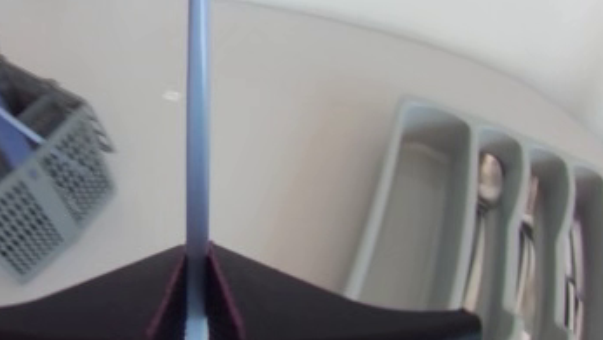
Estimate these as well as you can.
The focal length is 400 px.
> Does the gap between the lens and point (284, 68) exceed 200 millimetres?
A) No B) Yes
B
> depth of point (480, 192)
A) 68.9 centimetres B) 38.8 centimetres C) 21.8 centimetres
B
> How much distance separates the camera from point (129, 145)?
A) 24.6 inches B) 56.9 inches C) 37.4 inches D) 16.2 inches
D
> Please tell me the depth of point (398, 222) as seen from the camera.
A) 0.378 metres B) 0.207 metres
A
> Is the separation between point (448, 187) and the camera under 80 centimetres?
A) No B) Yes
B
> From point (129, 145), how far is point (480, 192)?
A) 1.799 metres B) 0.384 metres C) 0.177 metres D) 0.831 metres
B
